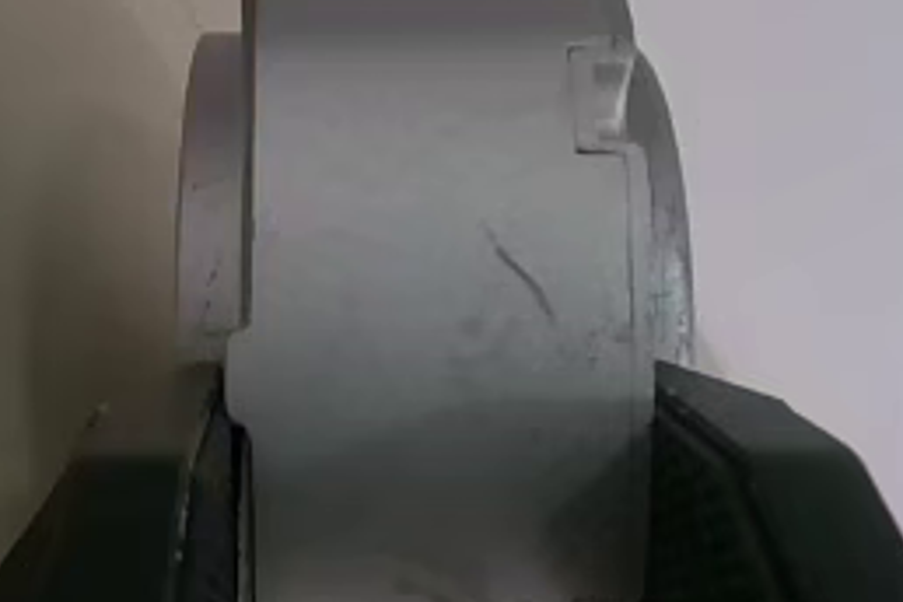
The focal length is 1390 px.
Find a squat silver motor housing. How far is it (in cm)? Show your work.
Pixel: (428, 204)
Opposite edges: (183, 339), (687, 339)
Size in the image = 687 − 183 = 504 px
Actual size ≈ 3.4 cm
Distance from the camera = focal length × actual size / size in the image = 1390 × 3.4 / 504 = 9.4 cm
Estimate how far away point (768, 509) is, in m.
0.071
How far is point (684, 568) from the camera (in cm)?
8.0
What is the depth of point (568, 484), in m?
0.085
